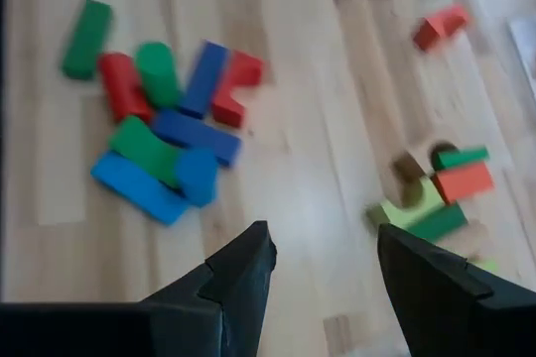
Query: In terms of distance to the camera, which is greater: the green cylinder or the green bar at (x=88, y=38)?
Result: green bar
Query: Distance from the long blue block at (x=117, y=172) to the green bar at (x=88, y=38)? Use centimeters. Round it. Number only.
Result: 13
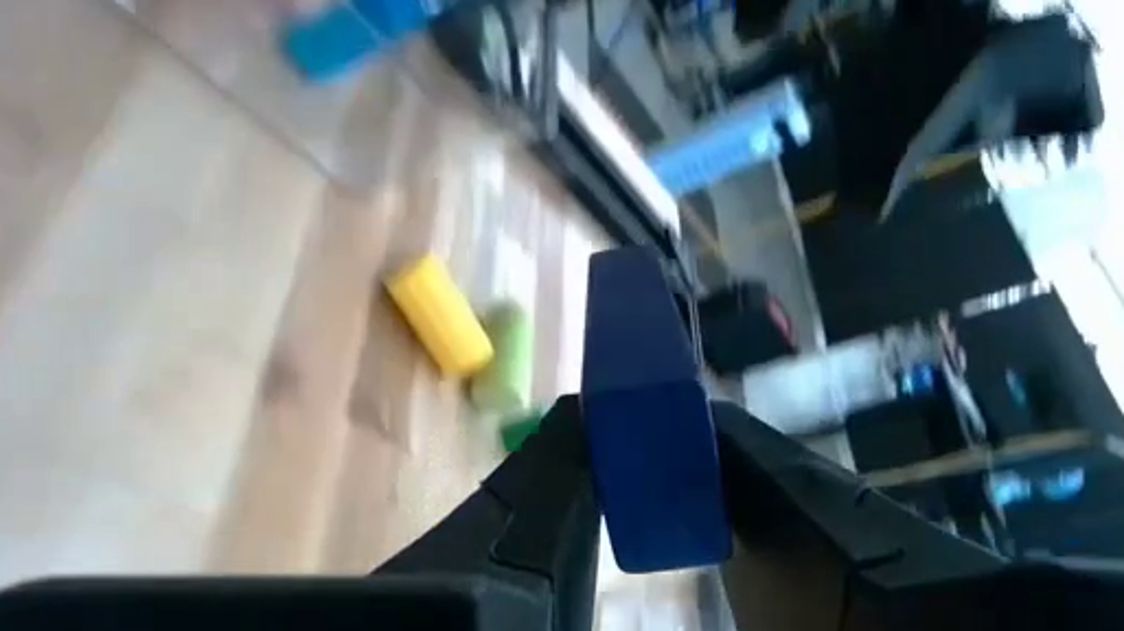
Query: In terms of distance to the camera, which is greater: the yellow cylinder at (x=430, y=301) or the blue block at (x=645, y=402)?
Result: yellow cylinder
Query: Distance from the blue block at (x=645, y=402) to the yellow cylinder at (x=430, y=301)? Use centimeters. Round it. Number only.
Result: 28
